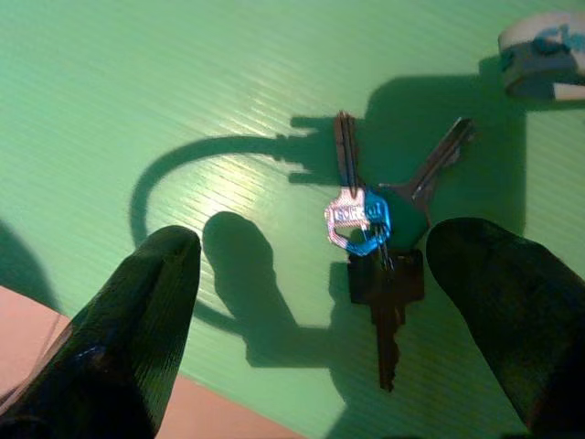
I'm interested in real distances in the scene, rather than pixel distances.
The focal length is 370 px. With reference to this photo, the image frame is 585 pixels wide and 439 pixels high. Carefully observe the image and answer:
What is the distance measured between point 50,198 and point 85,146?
2.1 centimetres

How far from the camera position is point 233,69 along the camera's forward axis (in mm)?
119

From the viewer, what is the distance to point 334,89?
4.64 inches

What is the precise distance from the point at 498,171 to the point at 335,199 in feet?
0.17

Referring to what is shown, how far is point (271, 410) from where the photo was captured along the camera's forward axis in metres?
0.12

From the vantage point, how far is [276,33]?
11.7 cm

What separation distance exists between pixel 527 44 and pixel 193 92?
98 millimetres

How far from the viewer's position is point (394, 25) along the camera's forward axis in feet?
0.38

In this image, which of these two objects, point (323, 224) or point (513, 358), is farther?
point (323, 224)

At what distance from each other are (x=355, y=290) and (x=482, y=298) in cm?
4.3

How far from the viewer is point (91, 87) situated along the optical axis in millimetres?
121

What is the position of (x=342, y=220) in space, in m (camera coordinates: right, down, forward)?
(0.015, 0.002, 0.115)

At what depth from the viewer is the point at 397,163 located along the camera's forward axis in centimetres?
11.7

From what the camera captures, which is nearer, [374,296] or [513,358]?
[513,358]

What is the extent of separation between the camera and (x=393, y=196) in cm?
11.5

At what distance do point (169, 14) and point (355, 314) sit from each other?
0.374 feet

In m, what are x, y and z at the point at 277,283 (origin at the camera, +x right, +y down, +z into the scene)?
(-0.005, 0.023, 0.123)

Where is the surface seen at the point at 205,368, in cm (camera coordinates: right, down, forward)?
(-3.0, 5.2, 12.5)

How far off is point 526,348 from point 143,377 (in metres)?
0.07

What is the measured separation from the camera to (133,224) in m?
0.12
